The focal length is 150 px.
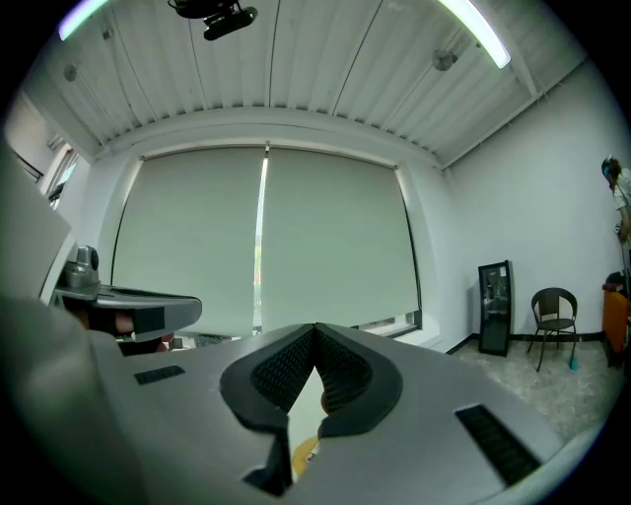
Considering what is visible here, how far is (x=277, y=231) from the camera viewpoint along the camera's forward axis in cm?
128.0

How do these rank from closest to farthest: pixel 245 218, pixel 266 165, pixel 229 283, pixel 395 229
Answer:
1. pixel 229 283
2. pixel 245 218
3. pixel 266 165
4. pixel 395 229

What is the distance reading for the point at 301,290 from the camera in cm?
122.1

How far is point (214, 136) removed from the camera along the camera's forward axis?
4.051 ft

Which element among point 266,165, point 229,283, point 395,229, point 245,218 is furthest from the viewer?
point 395,229

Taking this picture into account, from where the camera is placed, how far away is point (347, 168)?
5.337ft

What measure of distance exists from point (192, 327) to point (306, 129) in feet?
7.41

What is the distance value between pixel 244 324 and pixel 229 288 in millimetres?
311

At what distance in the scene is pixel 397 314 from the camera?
138.9 centimetres

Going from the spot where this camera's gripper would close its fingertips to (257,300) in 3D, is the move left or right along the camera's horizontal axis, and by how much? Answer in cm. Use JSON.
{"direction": "left", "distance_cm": 44.0}

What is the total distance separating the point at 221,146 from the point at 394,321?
2.94 metres

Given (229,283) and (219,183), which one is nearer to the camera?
(229,283)

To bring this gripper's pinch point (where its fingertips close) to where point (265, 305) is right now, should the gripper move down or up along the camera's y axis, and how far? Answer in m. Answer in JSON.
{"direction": "down", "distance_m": 0.403}

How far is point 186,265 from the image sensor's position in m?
1.04

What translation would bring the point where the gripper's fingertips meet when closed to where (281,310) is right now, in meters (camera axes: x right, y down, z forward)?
(-0.253, 0.448, 1.044)

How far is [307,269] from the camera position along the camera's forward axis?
50.02 inches

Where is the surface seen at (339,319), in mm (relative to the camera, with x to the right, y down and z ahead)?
(237, 627, 1243)

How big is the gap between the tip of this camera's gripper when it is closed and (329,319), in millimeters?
1261

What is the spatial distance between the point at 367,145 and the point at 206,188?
6.270ft

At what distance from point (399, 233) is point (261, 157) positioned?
70.45 inches

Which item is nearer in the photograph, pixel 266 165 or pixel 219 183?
pixel 219 183

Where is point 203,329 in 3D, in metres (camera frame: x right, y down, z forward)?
(-0.898, 0.663, 0.961)

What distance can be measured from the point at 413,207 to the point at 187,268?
2.50m

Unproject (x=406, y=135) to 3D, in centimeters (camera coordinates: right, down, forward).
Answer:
(132.0, -160.4, 157.4)

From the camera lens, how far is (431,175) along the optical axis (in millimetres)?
1750

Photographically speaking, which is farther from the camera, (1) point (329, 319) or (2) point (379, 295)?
(2) point (379, 295)

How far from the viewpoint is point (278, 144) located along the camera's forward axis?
1458 mm
